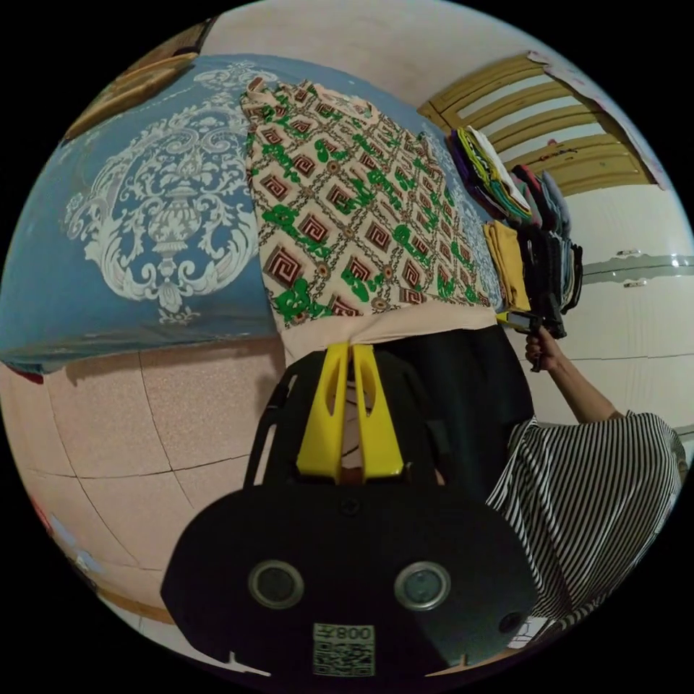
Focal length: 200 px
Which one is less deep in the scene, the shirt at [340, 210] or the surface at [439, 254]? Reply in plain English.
Going with the shirt at [340, 210].
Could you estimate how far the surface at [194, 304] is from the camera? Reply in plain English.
Roughly 20.5 cm.
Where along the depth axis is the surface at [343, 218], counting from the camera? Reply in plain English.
Maybe 29.3 cm.
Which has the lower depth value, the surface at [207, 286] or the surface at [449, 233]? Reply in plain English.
Closer: the surface at [207, 286]
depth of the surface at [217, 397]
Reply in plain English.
The depth is 67.4 cm.
